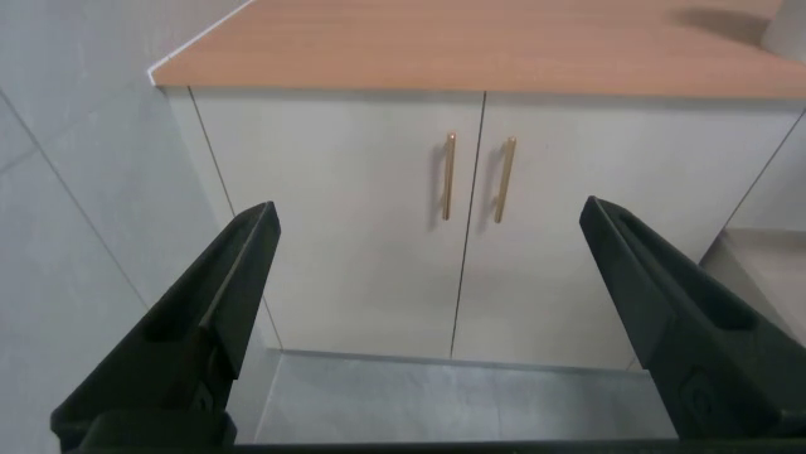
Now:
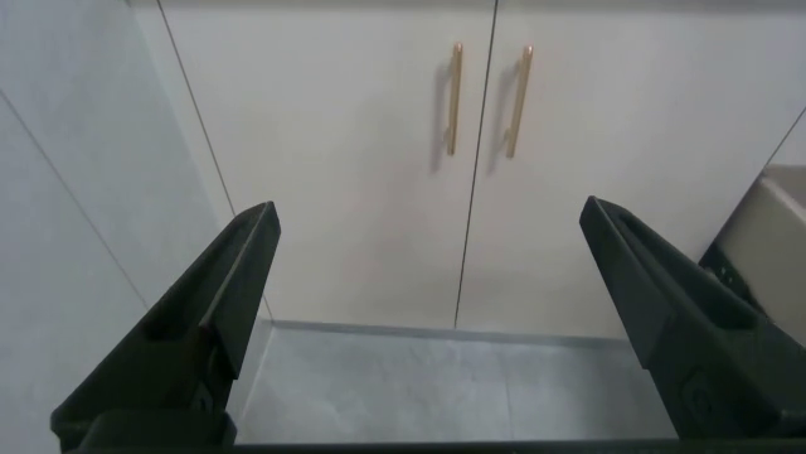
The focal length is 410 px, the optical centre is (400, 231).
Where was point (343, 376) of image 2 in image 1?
[347, 400]
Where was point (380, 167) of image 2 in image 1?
[383, 224]
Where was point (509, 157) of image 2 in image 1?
[497, 221]
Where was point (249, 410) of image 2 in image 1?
[262, 430]
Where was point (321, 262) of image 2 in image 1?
[328, 301]
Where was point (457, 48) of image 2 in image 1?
[451, 137]
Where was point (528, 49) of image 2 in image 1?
[512, 139]
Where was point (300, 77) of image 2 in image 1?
[312, 153]
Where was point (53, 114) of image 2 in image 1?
[105, 203]
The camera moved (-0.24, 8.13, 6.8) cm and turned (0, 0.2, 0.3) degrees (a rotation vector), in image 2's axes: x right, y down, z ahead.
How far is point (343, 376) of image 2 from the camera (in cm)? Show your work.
Match in image 1: (347, 400)
Lens distortion: small
Corrected for the turn = (347, 400) rotated by (0, -0.2, -0.3) degrees = (346, 400)
Parallax in y = 400 − 376 = 24 px
Pixels from centre = 400 − 231 = 169 px
Depth = (focal length × move down − pixels from centre × move ahead) / parallax = (410 × 8.13 − 169 × 6.8) / 24 = (3333.3 − 1149.2) / 24 = 2184.1 / 24 = 91.0 cm
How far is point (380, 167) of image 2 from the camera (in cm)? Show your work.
Match in image 1: (383, 224)
Lens distortion: small
Corrected for the turn = (383, 224) rotated by (0, -0.2, -0.3) degrees = (382, 224)
Parallax in y = 224 − 167 = 57 px
Pixels from centre = 224 − 231 = -7 px
Depth = (focal length × move down − pixels from centre × move ahead) / parallax = (410 × 8.13 − (-7) × 6.8) / 57 = (3333.3 − (-47.6)) / 57 = 3380.9 / 57 = 59.3 cm
